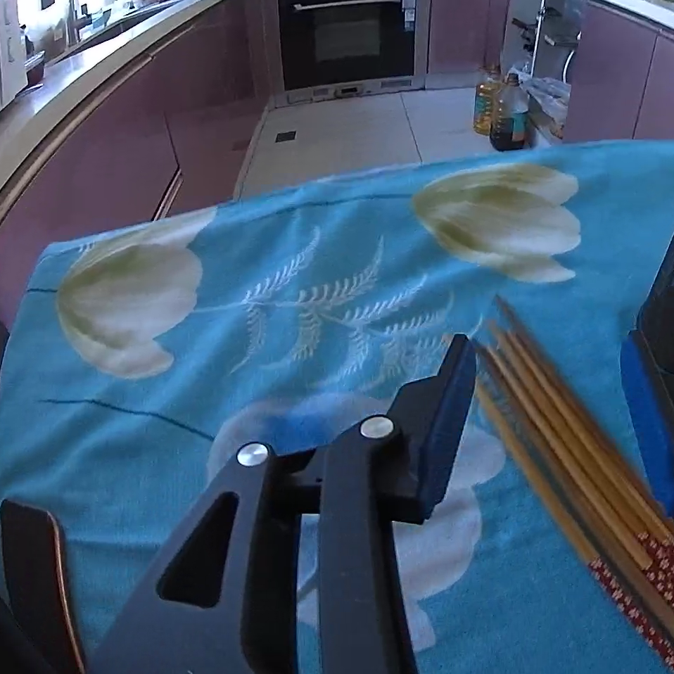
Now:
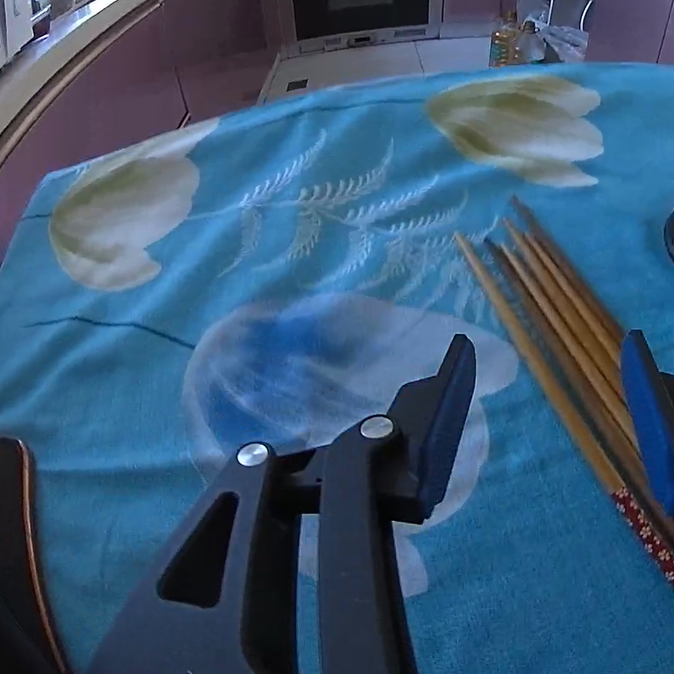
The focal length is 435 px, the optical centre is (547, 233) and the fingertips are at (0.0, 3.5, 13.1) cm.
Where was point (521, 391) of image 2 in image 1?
[507, 480]
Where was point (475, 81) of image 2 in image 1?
[458, 173]
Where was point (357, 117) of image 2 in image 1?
[348, 213]
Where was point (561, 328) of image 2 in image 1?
[542, 424]
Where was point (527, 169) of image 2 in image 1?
[508, 265]
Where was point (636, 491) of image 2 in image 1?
[608, 561]
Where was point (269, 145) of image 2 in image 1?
[266, 240]
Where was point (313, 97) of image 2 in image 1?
[304, 190]
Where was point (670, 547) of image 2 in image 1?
[639, 606]
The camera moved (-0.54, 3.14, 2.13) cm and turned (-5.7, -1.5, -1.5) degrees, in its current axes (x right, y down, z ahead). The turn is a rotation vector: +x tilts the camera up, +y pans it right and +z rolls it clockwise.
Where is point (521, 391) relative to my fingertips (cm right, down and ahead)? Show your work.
In image 1: (507, 480)
Lens distortion: too large to triangulate
Estimated depth ~ 16.5 cm
Right of the camera ~ -1.0 cm
Down from the camera ~ 6.3 cm
From the fingertips = (right, down, depth) - fingertips = (-1.0, 6.3, 16.5) - (0.0, 3.5, 13.1) = (-1.0, 2.8, 3.4) cm
If I closed now, would that point be between the fingertips? no
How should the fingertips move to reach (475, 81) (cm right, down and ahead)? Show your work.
In image 1: (458, 173)
Lens distortion: too large to triangulate
Estimated depth ~ 30.8 cm
Right of the camera ~ -5.4 cm
Down from the camera ~ -11.4 cm
From the fingertips = (right, down, depth) - fingertips = (-5.4, -11.4, 30.8) - (0.0, 3.5, 13.1) = (-5.4, -14.9, 17.7) cm
If I closed now, would that point be between the fingertips? no
